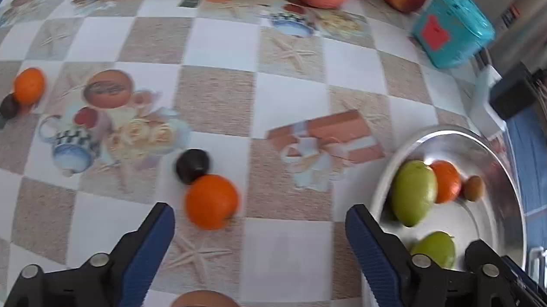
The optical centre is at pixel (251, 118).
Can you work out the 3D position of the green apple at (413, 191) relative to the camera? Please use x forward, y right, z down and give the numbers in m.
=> 0.169, 0.115, 0.043
